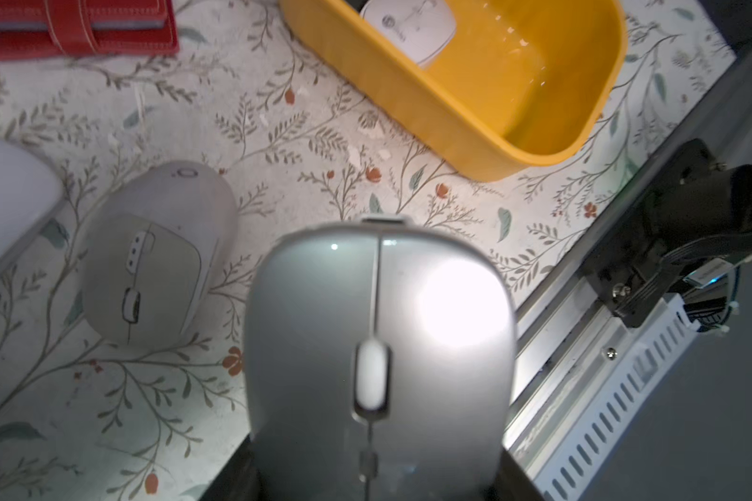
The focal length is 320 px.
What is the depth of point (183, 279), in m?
0.17
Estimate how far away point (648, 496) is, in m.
0.26
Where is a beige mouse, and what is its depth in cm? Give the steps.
Pixel: (157, 257)
Endpoints: (89, 221), (214, 280)
Size in pixels = √((214 − 89)² + (280 − 221)²) = 138 px
True size ≈ 7.2 cm
Distance from the camera = focal length × true size ÷ size in pixels = 320 × 7.2 ÷ 138 = 16.7 cm
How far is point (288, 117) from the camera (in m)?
0.23
